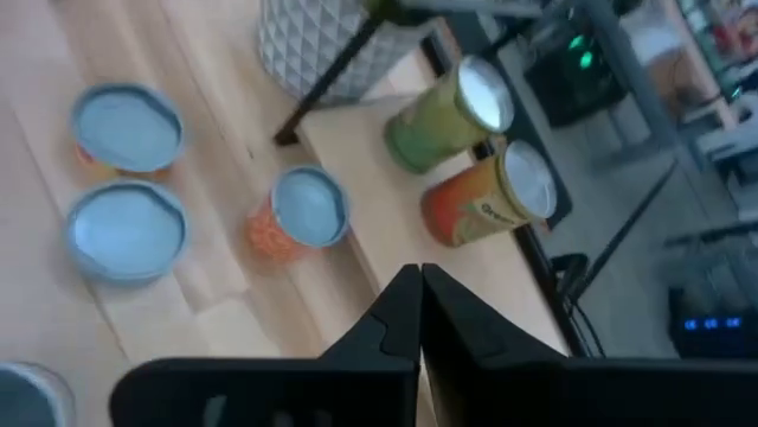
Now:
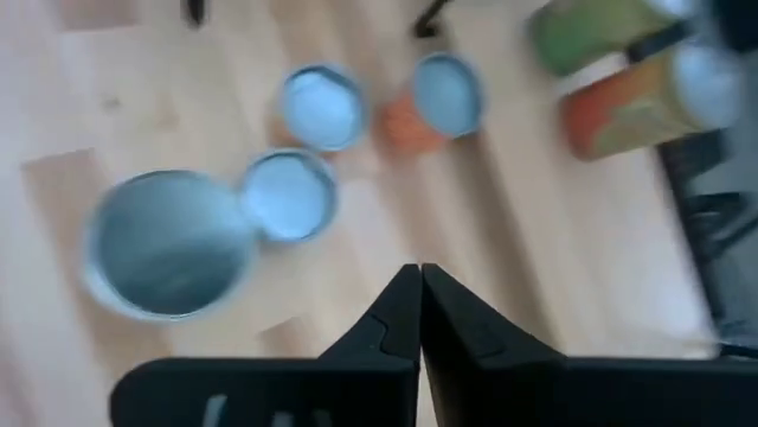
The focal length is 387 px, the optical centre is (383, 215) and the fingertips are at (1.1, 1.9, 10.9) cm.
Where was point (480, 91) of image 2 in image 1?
[343, 197]
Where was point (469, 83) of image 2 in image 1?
[332, 190]
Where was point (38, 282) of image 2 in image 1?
out of view
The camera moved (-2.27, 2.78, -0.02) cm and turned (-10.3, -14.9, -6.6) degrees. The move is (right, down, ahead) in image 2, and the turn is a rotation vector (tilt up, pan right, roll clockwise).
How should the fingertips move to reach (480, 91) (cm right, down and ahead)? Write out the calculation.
Same point in image 1: (343, 197)
Lens distortion: small
With the camera's turn undone = (343, 197) rotated by (10.3, 14.9, 6.6) degrees = (451, 127)
Disparity in y = 127 - 91 = 36 px
Pixels from centre = 127 - 215 = -88 px
Depth = (focal length * move down - pixels from centre * move ahead) / disparity = (387 * 2.78 - (-88) * (-0.02)) / 36 = (1075.86 - 1.76) / 36 = 1074.1 / 36 = 29.8 cm
Right of the camera = (x - centre x) * depth / focal length = (480 - 383) * 29.8 / 387 = 7.5 cm
Down from the camera = (y - centre y) * depth / focal length = (91 - 215) * 29.8 / 387 = -9.5 cm
From the fingertips = (right, down, depth) - fingertips = (7.5, -9.5, 29.8) - (1.1, 1.9, 10.9) = (6.4, -11.4, 18.9) cm
Between the fingers? no
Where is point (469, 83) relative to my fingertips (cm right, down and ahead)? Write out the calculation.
Same point in image 1: (332, 190)
Lens distortion: small
With the camera's turn undone = (332, 190) rotated by (10.3, 14.9, 6.6) degrees = (441, 118)
Disparity in y = 118 - 83 = 35 px
Pixels from centre = 118 - 215 = -97 px
Depth = (focal length * move down - pixels from centre * move ahead) / disparity = (387 * 2.78 - (-97) * (-0.02)) / 35 = (1075.86 - 1.94) / 35 = 1073.92 / 35 = 30.7 cm
Right of the camera = (x - centre x) * depth / focal length = (469 - 383) * 30.7 / 387 = 6.8 cm
Down from the camera = (y - centre y) * depth / focal length = (83 - 215) * 30.7 / 387 = -10.5 cm
From the fingertips = (right, down, depth) - fingertips = (6.8, -10.5, 30.7) - (1.1, 1.9, 10.9) = (5.7, -12.4, 19.8) cm
Between the fingers? no
